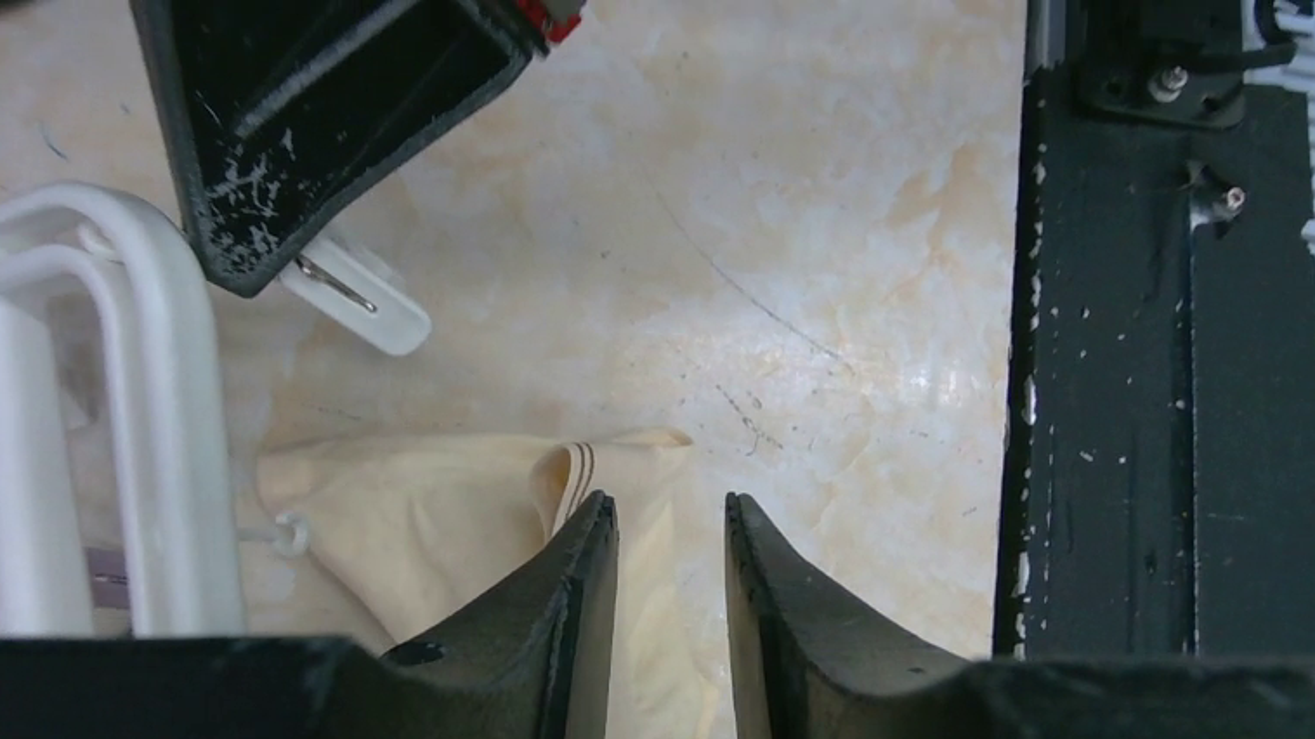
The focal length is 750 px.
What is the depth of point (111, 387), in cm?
13.7
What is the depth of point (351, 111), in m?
0.14
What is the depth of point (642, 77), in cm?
29.3
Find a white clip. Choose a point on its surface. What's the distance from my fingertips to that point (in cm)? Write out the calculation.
Where the fingertips would meet: pixel (669, 513), depth ≈ 14.9 cm
White clip: pixel (337, 276), depth ≈ 17.1 cm
Forward = object depth - fingertip depth = 17.1 - 14.9 = 2.2 cm
Right of the fingertips ≈ -7.6 cm
Down from the fingertips ≈ -5.1 cm
Total distance = √(forward² + right² + down²) = √(2.2² + (-7.6)² + (-5.1)²) = 9.4 cm
